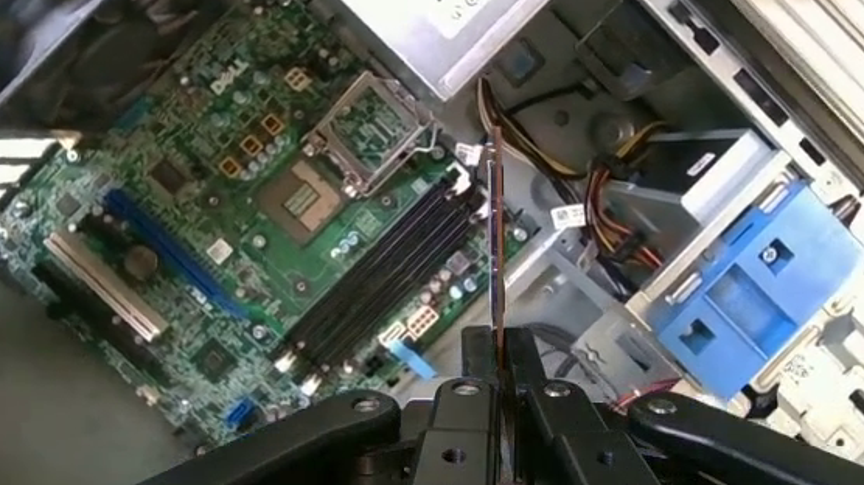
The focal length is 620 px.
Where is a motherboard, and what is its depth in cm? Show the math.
Position in the image: (261, 246)
Opposite edges: (130, 383), (403, 89)
Apparent span = √((403 - 130)² + (383 - 89)²) = 401 px
Actual span ≈ 25.1 cm
Depth = focal length × actual span / apparent span = 620 × 25.1 / 401 = 38.8 cm
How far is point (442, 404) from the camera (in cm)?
11.1
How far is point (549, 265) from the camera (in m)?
0.391
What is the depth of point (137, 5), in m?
0.257
